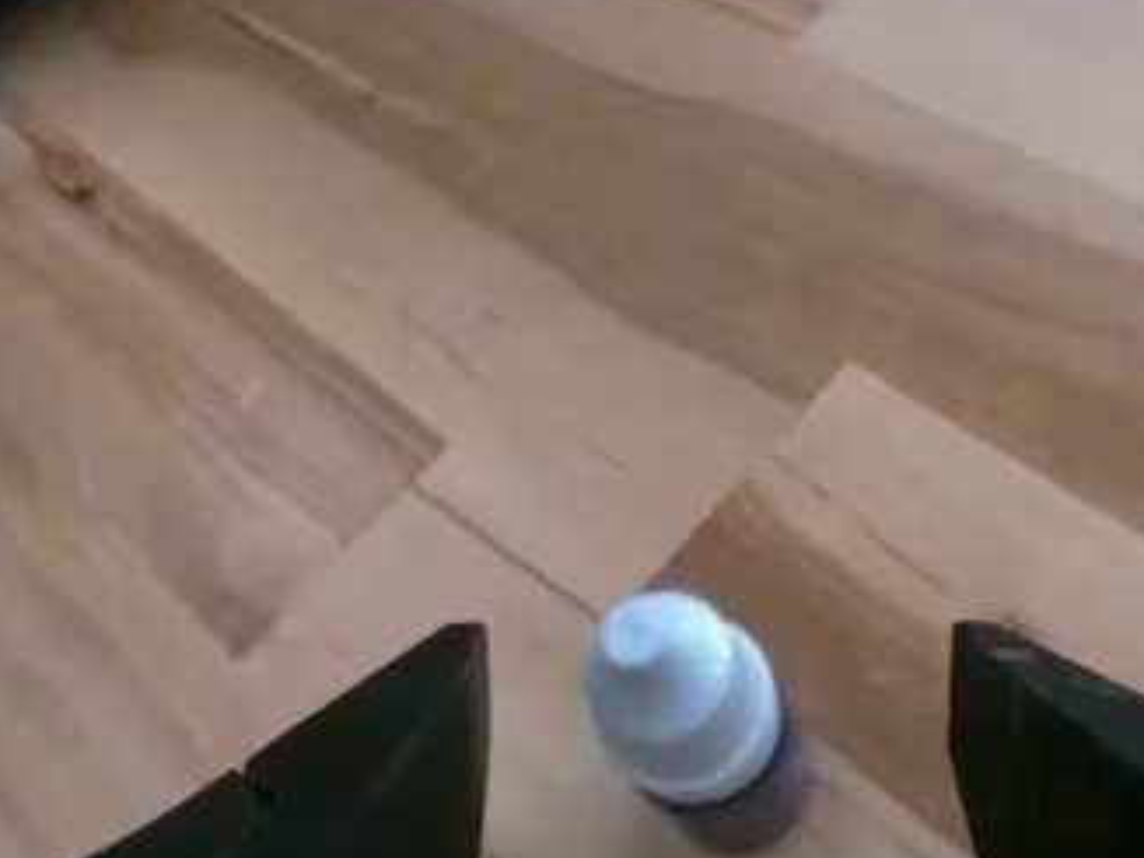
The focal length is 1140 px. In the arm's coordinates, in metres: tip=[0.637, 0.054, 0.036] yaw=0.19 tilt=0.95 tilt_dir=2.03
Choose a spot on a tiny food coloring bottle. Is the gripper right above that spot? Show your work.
Tiny food coloring bottle: pixel (687, 712)
Where the gripper would land: (732, 662)
Offset right in the image ≈ -0.002 m
Offset up in the image ≈ -0.008 m
Image right, in the arm's axes = (cos(yaw), sin(yaw)) = (cos(0.19), sin(0.19)) = (0.982, 0.189)
Image up, in the arm's axes = (-sin(yaw), cos(yaw)) = (-0.189, 0.982)
Move = offset right × image right + offset up × image up = -0.002 × (0.982, 0.189) + (-0.008) × (-0.189, 0.982) = (0.000, -0.008) m
Goal = tip + move = (0.637, 0.054) + (0.000, -0.008) = (0.637, 0.046) m
Length of the move = √(0.000² + (-0.008)²) = 0.008 m
Lined up (within 0.02 m)? 0.008 < 0.02, so yes
